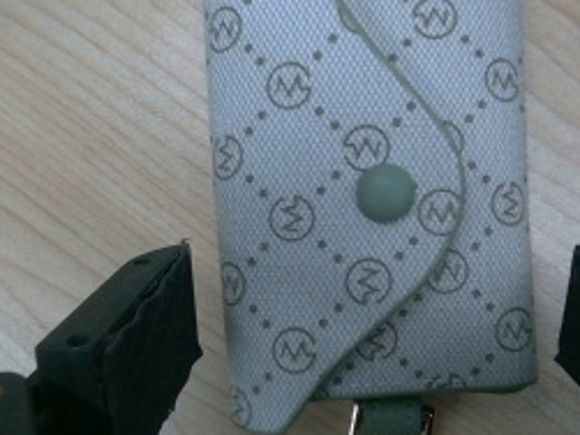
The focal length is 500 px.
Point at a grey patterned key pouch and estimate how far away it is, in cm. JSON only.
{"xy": [366, 79], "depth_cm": 8.9}
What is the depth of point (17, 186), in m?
0.119
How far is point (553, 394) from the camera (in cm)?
11.7
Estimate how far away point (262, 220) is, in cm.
9.3
